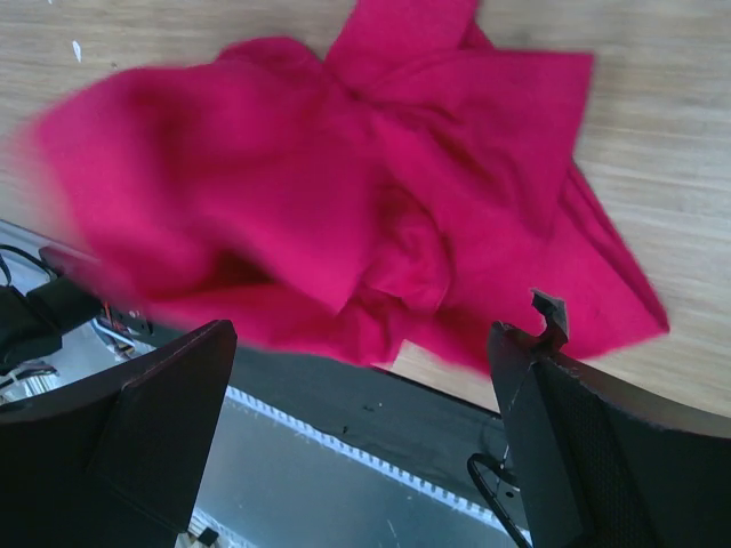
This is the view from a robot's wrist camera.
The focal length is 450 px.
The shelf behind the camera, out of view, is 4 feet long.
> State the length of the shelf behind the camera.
The shelf behind the camera is 4 feet long.
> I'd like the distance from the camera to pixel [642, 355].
10.0 inches
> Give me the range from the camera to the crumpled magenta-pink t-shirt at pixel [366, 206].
10.0 inches
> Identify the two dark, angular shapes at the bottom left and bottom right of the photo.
They are the black fingers of the gripper.
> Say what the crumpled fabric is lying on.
A light wood-grain surface.
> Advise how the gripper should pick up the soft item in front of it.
Pinch a raised fold, then lift slowly.
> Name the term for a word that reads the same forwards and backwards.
A word that reads the same both ways is called a palindrome.
